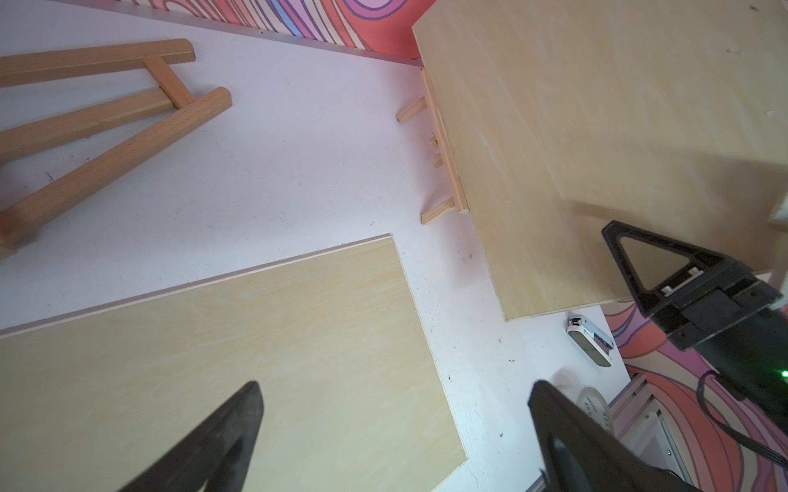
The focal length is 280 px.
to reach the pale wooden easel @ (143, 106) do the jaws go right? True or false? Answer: false
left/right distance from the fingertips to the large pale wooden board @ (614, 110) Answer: right by 22.5 cm
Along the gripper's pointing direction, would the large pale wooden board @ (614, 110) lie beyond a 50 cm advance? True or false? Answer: false
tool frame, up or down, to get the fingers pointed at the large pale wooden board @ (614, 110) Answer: up
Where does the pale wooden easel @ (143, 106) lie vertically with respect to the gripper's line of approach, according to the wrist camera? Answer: up by 7.6 cm
